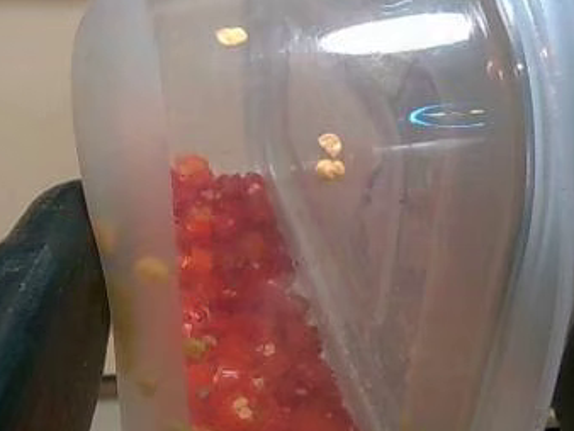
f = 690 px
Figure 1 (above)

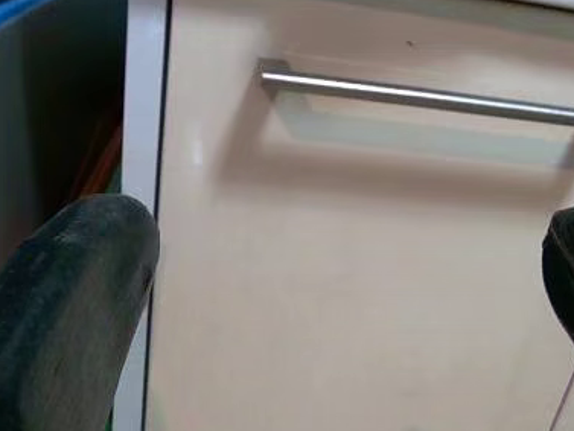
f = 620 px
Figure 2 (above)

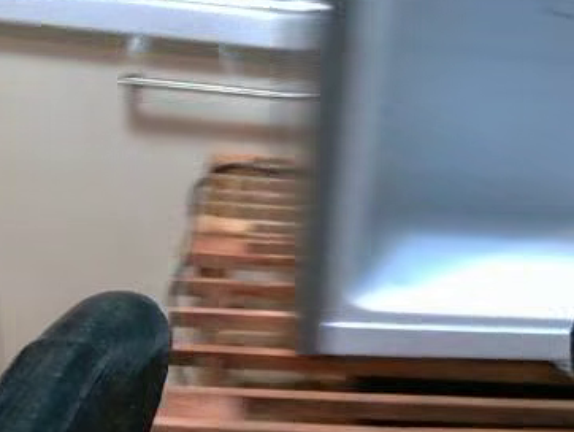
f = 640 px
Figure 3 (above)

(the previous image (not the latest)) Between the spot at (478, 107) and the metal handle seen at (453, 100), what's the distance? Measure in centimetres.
roughly 1.5 cm
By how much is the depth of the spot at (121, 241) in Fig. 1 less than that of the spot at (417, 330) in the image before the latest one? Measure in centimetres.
30.6 cm
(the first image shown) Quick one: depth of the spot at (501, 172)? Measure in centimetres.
roughly 7.3 cm
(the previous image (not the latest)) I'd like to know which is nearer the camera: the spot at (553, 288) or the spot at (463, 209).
the spot at (553, 288)
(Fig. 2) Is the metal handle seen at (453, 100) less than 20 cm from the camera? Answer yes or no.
no
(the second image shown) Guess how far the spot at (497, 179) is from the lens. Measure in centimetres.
roughly 34.2 cm
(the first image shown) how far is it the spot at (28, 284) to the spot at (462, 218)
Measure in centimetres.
roughly 4.6 cm
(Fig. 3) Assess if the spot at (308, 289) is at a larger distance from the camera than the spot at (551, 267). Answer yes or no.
no
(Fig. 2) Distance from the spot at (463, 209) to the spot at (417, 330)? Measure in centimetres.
roughly 8.6 cm
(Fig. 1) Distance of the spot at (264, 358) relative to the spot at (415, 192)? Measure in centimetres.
roughly 3.1 cm
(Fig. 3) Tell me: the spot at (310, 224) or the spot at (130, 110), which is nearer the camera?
the spot at (310, 224)
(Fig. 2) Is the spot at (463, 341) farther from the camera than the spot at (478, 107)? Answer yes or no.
yes
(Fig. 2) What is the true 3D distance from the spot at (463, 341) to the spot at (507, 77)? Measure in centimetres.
roughly 17.2 cm
